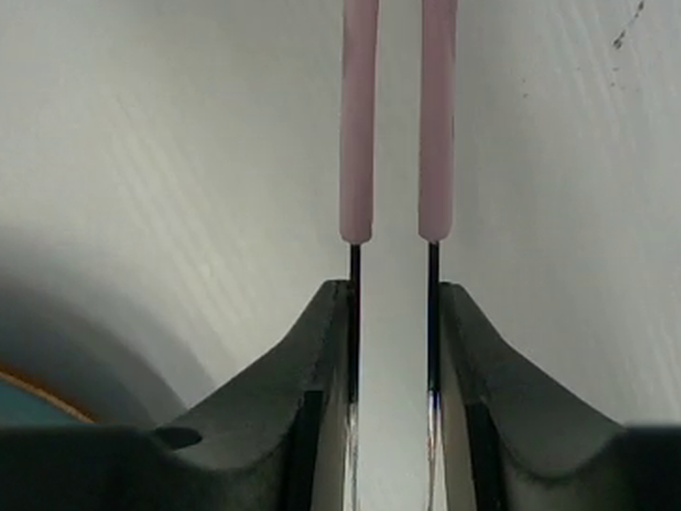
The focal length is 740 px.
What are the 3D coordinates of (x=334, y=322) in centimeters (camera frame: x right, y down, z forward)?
(-0.1, 1.0, 11.9)

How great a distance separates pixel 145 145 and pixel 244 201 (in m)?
0.032

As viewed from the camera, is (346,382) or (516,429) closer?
(516,429)

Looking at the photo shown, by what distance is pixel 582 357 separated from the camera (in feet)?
0.797

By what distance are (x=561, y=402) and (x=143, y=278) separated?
17.2 cm

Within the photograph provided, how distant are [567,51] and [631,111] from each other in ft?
0.087

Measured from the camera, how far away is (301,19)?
0.626ft

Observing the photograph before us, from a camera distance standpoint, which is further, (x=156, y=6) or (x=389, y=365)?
(x=389, y=365)

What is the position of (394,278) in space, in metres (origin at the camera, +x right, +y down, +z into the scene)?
(0.017, 0.007, 0.230)

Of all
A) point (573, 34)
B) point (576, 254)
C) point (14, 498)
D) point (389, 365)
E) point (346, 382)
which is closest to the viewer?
point (14, 498)

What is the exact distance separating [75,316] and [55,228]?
0.032 metres

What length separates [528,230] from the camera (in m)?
0.219

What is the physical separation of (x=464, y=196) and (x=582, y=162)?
3.6 cm

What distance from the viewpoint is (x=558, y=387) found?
91 mm

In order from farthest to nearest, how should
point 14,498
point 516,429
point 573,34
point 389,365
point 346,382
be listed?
point 389,365 → point 573,34 → point 346,382 → point 516,429 → point 14,498

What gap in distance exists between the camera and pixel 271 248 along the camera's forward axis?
0.226 meters

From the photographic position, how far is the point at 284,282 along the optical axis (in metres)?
0.232

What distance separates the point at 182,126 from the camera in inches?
8.17

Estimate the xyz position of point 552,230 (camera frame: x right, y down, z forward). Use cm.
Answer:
(6.5, -0.8, 21.9)

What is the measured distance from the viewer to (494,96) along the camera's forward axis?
0.652 ft

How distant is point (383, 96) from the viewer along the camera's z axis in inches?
7.87

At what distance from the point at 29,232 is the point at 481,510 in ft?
0.633
